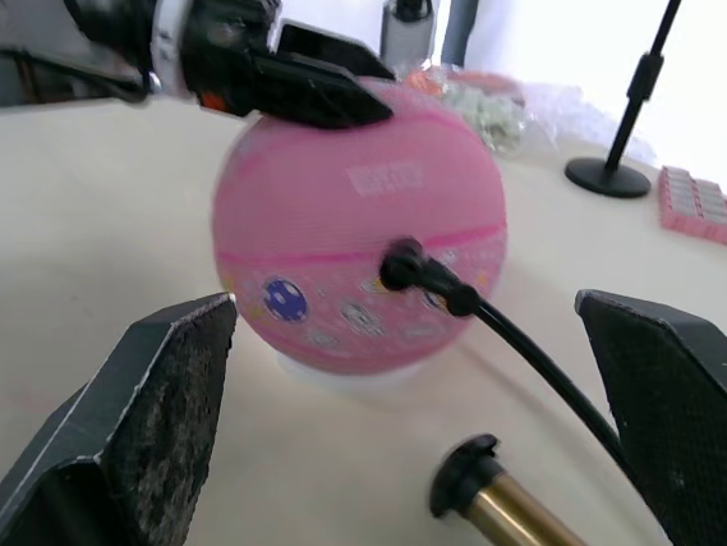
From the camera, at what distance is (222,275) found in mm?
279

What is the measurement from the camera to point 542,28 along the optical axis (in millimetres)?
902

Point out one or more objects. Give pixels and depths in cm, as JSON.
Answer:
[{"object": "black fitting", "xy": [408, 269], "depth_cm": 21.8}]

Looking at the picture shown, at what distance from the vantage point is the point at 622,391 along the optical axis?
8.6cm

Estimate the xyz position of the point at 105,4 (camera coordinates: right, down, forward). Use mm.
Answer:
(-129, -134, 245)

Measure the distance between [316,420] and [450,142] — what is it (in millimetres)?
175

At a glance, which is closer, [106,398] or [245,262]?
[106,398]

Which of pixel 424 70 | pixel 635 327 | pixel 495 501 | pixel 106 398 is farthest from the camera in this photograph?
pixel 424 70

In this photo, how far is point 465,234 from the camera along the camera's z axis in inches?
10.57

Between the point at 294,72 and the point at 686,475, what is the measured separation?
0.22 metres

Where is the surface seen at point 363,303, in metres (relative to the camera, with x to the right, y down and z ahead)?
(0.000, 0.015, 0.253)

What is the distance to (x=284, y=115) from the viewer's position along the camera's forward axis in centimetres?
24.9

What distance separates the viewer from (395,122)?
0.838ft

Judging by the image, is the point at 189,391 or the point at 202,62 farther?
the point at 202,62

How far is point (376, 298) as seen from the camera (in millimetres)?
252

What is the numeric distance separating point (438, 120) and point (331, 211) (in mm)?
79

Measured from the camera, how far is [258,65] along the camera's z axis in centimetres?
23.5

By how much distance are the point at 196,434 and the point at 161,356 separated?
1.7 centimetres
